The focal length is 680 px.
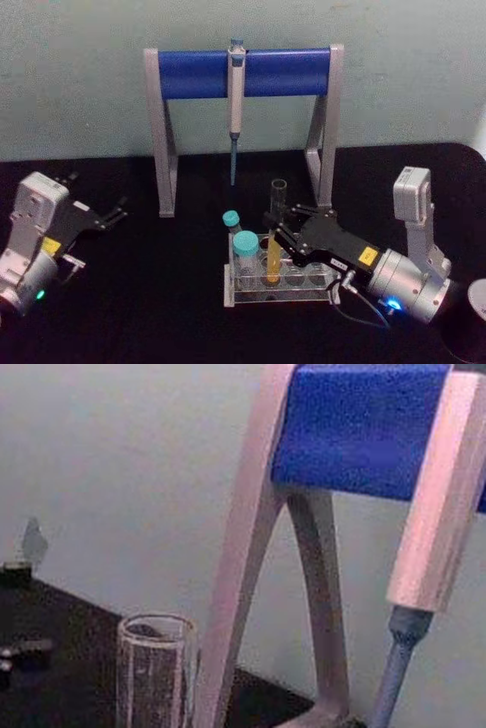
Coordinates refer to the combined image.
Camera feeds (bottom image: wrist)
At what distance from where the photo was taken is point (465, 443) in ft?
0.994

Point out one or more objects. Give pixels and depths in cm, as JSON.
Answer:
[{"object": "test tube", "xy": [156, 698], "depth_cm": 13.1}]

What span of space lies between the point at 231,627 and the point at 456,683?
177 mm

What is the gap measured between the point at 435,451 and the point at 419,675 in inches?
9.63

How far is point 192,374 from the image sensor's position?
61.1 centimetres

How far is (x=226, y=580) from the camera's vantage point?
0.412 meters

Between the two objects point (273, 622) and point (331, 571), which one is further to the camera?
point (273, 622)

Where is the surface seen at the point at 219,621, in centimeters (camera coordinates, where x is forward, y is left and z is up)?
(41.5, 1.5, -4.6)

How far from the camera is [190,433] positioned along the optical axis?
627 millimetres

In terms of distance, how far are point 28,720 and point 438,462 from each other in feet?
1.208

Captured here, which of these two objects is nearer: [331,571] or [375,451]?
[375,451]

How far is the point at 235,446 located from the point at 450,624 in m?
0.230

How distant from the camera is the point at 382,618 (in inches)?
20.48

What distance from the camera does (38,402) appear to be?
79.1 centimetres

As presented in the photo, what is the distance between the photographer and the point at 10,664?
0.362 m

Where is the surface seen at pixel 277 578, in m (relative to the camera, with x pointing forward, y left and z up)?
(0.587, -0.028, -0.028)

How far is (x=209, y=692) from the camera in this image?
0.418 meters
